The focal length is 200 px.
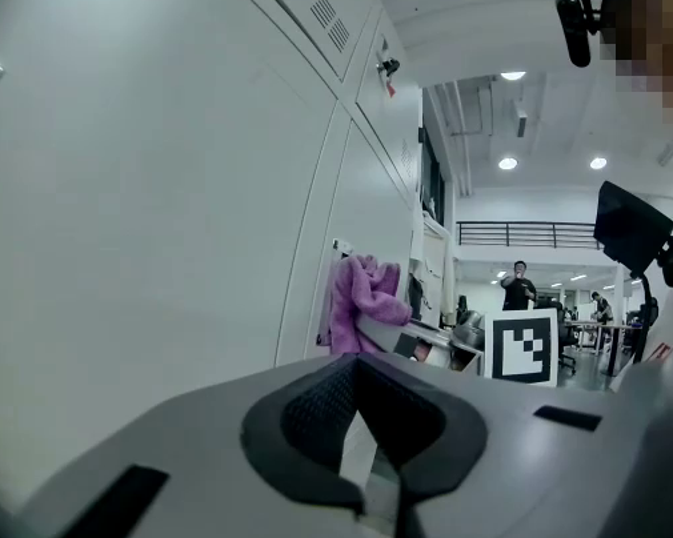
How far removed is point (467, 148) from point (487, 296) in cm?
519.5

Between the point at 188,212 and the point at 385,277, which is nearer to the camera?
the point at 188,212

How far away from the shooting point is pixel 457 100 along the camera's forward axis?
286.5cm

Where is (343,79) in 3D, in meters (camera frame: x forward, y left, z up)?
(0.181, -0.003, 0.223)

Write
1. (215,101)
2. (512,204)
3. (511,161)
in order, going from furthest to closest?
1. (512,204)
2. (511,161)
3. (215,101)

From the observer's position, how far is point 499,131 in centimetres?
339.7

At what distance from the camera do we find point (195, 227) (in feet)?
0.318

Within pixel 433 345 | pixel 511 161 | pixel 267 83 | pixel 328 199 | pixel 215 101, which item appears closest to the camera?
pixel 215 101

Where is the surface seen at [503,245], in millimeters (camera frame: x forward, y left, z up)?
(4802, -4908, 641)

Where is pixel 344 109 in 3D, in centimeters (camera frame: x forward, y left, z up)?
(19.1, -0.6, 18.1)

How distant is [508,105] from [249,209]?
18.957 feet

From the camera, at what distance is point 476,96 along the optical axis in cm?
286.5

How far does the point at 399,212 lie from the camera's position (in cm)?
35.9

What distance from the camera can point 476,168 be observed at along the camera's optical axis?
4777 mm

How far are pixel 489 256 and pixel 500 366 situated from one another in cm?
663.1

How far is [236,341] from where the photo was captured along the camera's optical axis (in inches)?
4.83

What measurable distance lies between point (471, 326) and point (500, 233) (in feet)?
22.219

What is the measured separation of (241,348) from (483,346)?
180 mm

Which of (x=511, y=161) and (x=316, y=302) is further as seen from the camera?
(x=511, y=161)

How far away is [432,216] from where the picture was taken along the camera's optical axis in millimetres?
3738

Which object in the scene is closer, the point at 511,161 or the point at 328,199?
the point at 328,199

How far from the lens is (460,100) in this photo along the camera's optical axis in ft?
10.229
